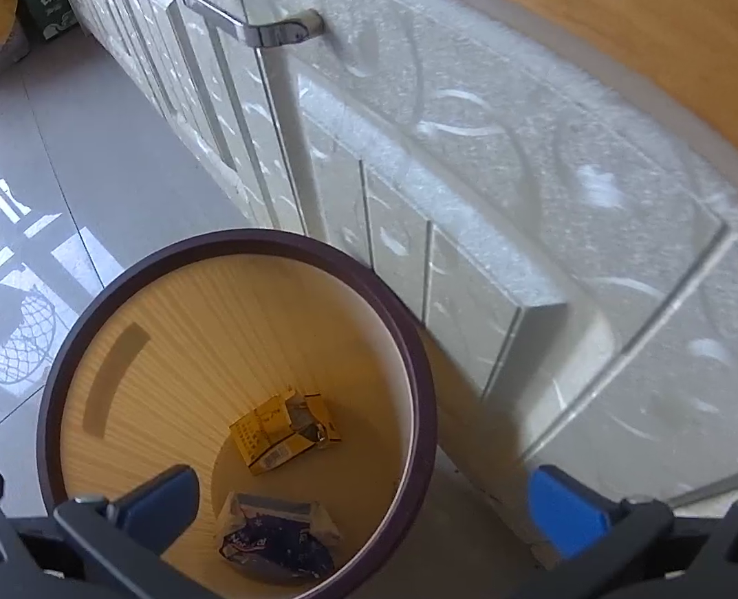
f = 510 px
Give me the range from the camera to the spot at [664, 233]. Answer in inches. 4.1
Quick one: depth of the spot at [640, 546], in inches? 2.6
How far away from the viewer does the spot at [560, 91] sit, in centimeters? 10.7
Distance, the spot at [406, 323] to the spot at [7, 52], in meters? 1.360
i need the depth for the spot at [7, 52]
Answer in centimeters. 97.3
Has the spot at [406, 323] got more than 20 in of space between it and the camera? No
